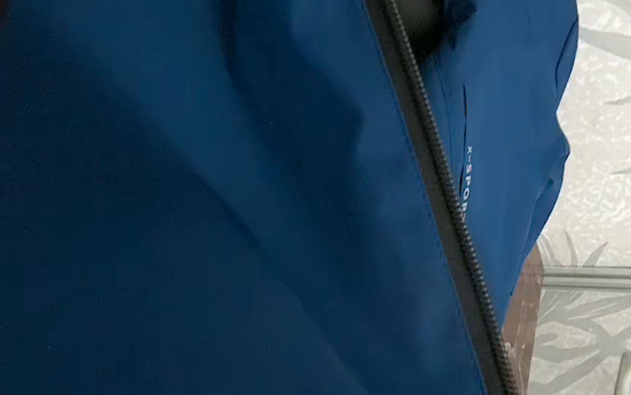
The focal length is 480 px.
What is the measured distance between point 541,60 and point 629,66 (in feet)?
0.751

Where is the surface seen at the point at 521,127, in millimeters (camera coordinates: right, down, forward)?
(182, -59, 406)

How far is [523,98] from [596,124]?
294mm

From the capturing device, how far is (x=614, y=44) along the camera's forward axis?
0.527 meters

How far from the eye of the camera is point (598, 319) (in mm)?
771

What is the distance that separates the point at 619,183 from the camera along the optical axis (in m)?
0.657

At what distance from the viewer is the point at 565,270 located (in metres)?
0.836

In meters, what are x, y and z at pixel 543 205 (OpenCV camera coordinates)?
(0.266, 0.007, 0.523)

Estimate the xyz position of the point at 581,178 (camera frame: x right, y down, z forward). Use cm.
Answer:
(40.9, -3.1, 68.2)

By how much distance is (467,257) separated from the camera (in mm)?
111

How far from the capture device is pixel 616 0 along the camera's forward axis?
0.495 meters

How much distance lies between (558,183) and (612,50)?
0.541ft

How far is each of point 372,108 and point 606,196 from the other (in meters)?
0.710

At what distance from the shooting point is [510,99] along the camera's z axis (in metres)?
0.385

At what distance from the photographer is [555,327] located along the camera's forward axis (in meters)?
0.810

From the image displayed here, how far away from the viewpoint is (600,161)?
2.118 feet

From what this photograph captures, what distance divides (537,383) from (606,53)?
1.722 feet
